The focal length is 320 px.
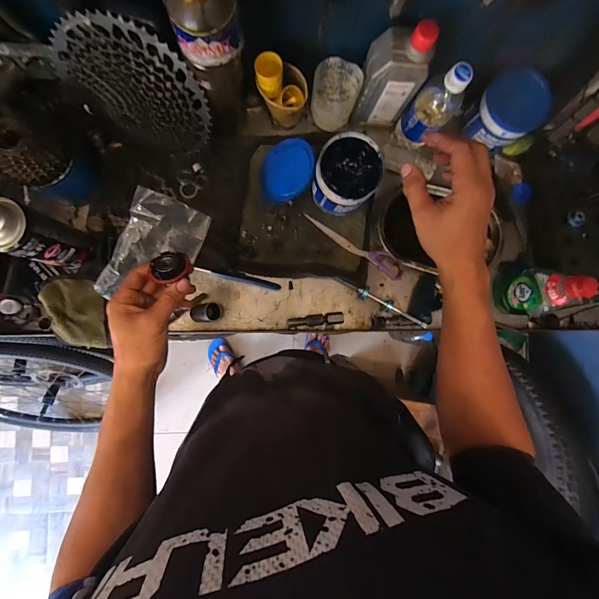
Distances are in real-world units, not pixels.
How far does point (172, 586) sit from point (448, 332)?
0.337 m

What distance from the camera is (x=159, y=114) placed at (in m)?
0.448

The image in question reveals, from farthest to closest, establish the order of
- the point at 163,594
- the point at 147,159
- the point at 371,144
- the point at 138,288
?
the point at 147,159
the point at 371,144
the point at 138,288
the point at 163,594

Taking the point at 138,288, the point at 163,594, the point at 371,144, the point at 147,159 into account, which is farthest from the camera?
the point at 147,159

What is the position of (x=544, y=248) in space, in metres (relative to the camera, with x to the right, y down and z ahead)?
(0.434, -0.090, 0.568)

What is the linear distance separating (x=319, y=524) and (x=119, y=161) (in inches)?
23.20

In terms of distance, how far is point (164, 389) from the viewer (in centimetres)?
136.2

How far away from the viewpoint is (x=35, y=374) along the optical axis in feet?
3.543

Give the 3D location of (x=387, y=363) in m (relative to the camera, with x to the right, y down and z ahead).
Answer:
(0.390, 0.284, 1.423)

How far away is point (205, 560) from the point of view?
0.188 metres

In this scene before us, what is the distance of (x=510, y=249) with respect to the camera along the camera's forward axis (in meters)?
0.585

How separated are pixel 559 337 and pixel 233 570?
1.173 meters

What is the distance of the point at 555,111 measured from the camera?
50.8 cm

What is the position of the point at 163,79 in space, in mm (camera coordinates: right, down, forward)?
(-177, -286, 415)

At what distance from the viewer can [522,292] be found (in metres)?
0.518

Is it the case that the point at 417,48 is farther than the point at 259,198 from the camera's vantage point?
No

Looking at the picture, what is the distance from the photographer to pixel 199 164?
0.539m

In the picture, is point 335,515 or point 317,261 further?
point 317,261

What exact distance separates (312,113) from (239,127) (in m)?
0.131

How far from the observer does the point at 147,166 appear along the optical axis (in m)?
0.540

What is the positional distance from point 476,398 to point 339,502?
0.220 m

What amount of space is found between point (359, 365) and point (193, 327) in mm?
1047
